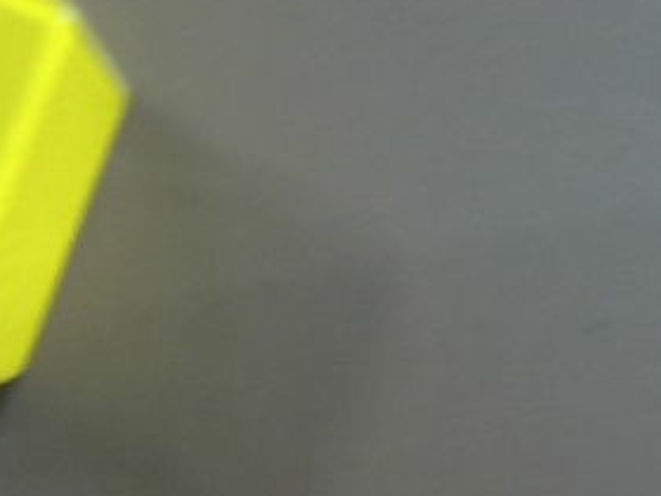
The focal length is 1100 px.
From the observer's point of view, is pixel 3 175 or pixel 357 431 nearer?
pixel 3 175

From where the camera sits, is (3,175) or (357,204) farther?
(357,204)

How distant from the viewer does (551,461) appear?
200 millimetres

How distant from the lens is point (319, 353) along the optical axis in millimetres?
199

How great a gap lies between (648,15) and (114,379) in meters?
0.117

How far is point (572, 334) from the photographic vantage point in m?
0.202

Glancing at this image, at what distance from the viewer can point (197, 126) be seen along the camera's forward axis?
7.90 inches

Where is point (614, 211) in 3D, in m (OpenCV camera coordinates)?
(0.052, -0.006, 0.204)

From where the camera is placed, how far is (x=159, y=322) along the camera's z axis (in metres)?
0.197

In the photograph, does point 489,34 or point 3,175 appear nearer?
point 3,175

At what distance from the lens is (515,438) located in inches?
7.88

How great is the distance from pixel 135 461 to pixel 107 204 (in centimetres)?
4.7

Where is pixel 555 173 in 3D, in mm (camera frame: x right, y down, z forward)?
(41, -13, 204)

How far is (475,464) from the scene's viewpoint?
0.654 ft

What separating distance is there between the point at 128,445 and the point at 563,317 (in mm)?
82

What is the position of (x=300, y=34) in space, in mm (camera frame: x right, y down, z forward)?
(-5, -38, 203)

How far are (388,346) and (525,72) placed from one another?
0.182 ft

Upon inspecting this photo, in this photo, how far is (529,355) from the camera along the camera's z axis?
20.1 cm

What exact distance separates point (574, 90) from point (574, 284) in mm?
35

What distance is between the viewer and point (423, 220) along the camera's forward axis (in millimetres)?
202

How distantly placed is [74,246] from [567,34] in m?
0.097
